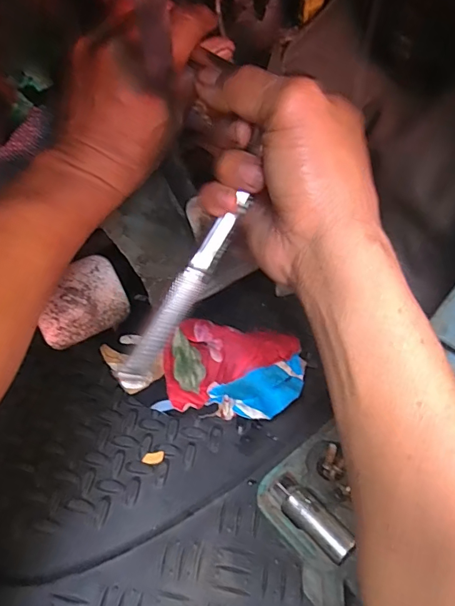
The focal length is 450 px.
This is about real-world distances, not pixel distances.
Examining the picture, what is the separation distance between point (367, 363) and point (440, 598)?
0.287 ft

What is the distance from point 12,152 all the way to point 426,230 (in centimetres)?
38.2

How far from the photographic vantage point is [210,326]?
40.4 centimetres

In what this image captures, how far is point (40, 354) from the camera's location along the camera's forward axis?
1.293 ft

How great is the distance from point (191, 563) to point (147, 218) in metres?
0.26

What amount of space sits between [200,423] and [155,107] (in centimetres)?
26.1

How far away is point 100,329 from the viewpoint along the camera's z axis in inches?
11.85

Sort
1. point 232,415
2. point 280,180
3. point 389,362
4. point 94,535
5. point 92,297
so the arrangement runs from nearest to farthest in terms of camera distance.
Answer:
1. point 389,362
2. point 280,180
3. point 92,297
4. point 94,535
5. point 232,415

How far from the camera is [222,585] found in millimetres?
303

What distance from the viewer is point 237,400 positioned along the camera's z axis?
1.282 feet

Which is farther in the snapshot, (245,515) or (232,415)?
(232,415)

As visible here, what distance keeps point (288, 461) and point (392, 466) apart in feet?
0.54

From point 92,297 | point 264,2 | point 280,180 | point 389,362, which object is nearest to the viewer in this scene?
point 389,362

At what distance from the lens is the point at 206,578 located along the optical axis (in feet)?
1.00

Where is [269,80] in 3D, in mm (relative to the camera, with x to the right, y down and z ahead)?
(19, -101, 206)

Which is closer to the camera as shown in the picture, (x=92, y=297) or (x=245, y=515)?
(x=92, y=297)

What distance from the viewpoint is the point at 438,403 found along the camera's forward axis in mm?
177

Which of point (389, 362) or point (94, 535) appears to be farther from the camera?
point (94, 535)

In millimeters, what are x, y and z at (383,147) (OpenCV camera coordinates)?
(159, -159, 460)

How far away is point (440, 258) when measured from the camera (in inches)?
18.23

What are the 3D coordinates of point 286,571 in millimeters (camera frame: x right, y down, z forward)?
(40, 184, 309)

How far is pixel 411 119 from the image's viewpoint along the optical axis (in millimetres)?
465

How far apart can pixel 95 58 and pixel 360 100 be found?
0.33 m
